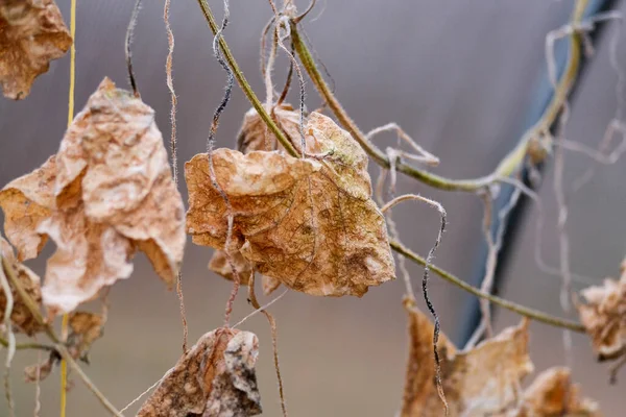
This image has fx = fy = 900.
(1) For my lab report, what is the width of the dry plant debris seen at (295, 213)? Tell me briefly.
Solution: Close to 5.4 centimetres.
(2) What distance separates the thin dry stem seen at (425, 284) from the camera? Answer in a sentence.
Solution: It's about 29.1 centimetres away.
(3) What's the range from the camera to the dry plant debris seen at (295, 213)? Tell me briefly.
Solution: Close to 28.6 centimetres.
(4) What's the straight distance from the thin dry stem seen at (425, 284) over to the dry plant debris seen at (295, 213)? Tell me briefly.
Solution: Estimated: 4.8 centimetres.
